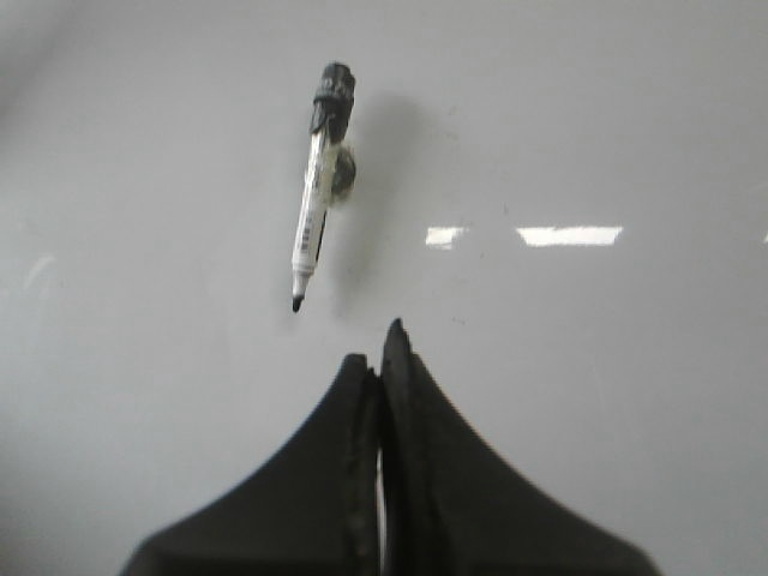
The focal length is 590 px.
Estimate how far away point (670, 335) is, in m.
0.34
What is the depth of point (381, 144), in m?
0.35
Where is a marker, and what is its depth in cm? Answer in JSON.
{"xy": [334, 96], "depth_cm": 31.6}
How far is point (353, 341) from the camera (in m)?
0.35
